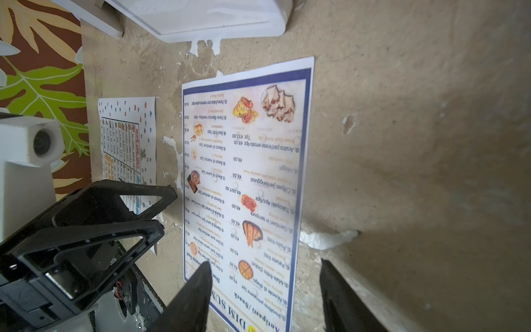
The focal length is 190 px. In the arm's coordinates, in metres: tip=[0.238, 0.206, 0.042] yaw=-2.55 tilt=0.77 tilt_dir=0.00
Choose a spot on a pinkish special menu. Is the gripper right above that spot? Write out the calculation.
Pinkish special menu: pixel (246, 112)
Spot straight below the gripper: (298, 246)
Offset right in the image: about -0.044 m
Offset up in the image: about 0.085 m
Image right, in the arm's axes = (cos(yaw), sin(yaw)) = (cos(-2.55), sin(-2.55)) = (-0.830, -0.558)
Image up, in the arm's axes = (-sin(yaw), cos(yaw)) = (0.558, -0.830)
Move = offset right * image right + offset up * image up = -0.044 * (-0.830, -0.558) + 0.085 * (0.558, -0.830) = (0.084, -0.046) m
Target = tip + move = (0.238, 0.206) + (0.084, -0.046) = (0.322, 0.160) m
Distance to move = sqrt(0.084^2 + (-0.046)^2) = 0.096 m
Lined up (within 0.02 m)? 0.096 >= 0.02, so no
